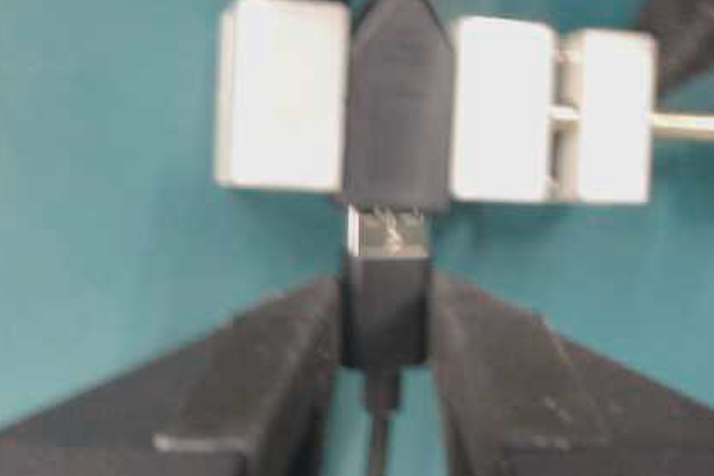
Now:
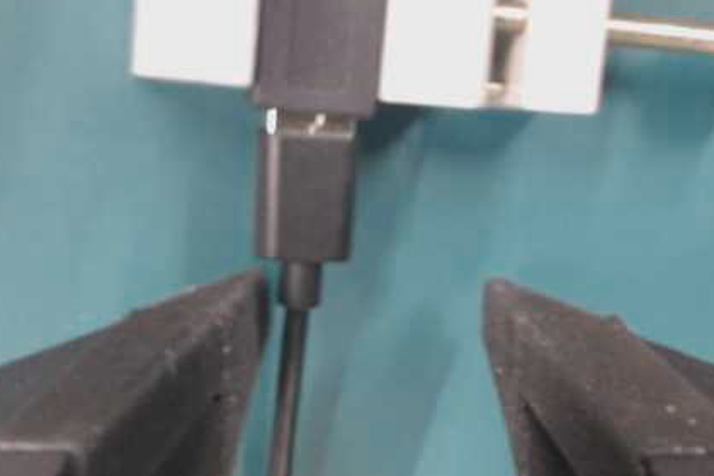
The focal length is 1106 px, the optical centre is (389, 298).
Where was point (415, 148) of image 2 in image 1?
[473, 233]
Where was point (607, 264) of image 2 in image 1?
[649, 336]
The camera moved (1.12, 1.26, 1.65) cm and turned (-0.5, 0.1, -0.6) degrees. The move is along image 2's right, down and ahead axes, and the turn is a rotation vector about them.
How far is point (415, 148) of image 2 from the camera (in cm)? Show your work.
Match in image 1: (473, 233)
Lens distortion: small
With the camera's turn undone = (473, 233) rotated by (0.5, -0.1, 0.6) degrees = (472, 224)
Disparity in y = 224 - 148 = 76 px
Pixels from centre = 224 - 298 = -74 px
Depth = (focal length * move down - pixels from centre * move ahead) / disparity = (1106 * 1.26 - (-74) * 1.65) / 76 = (1393.56 - (-122.1)) / 76 = 1515.66 / 76 = 19.9 cm
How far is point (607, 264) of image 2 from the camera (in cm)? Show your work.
Match in image 1: (649, 336)
Lens distortion: small
With the camera's turn undone = (649, 336) rotated by (0.5, -0.1, 0.6) degrees = (647, 329)
Disparity in y = 329 - 264 = 65 px
Pixels from centre = 329 - 298 = 31 px
Depth = (focal length * move down - pixels from centre * move ahead) / disparity = (1106 * 1.26 - 31 * 1.65) / 65 = (1393.56 - 51.15) / 65 = 1342.41 / 65 = 20.7 cm
